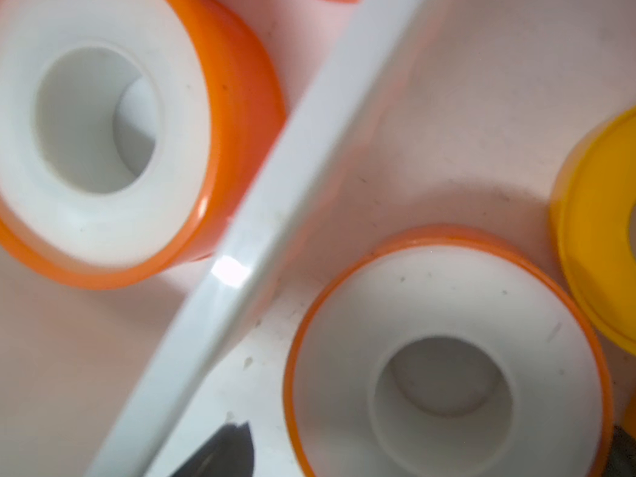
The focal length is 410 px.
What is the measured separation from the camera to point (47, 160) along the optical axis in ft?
0.367

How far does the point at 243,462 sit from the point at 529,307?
73mm

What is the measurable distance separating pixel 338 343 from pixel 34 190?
7.9 cm

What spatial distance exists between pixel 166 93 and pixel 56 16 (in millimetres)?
32

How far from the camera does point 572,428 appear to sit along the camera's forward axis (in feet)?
0.261

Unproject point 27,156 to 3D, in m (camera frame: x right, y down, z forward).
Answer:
(-0.066, -0.018, 0.113)

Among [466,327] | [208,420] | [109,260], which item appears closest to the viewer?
[466,327]

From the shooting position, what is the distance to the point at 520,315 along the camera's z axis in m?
0.080

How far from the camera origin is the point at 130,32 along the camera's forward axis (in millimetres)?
98

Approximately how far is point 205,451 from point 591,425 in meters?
0.080

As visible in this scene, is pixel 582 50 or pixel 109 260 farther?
pixel 109 260

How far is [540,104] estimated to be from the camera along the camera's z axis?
9.3 centimetres

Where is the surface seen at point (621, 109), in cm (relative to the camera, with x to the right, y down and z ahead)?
(7.5, -3.0, 8.7)

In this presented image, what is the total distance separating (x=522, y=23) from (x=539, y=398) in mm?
83

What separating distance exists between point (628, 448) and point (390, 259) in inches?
2.38

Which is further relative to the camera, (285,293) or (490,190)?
(285,293)

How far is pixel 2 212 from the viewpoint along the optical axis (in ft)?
0.382

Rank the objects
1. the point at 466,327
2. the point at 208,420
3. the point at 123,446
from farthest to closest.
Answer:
the point at 208,420 → the point at 466,327 → the point at 123,446

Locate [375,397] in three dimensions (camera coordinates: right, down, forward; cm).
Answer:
(1.4, 3.4, 9.6)

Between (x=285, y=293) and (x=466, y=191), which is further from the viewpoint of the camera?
(x=285, y=293)

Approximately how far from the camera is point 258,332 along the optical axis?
0.424ft

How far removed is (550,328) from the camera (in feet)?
0.258

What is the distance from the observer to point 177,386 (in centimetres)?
5.7
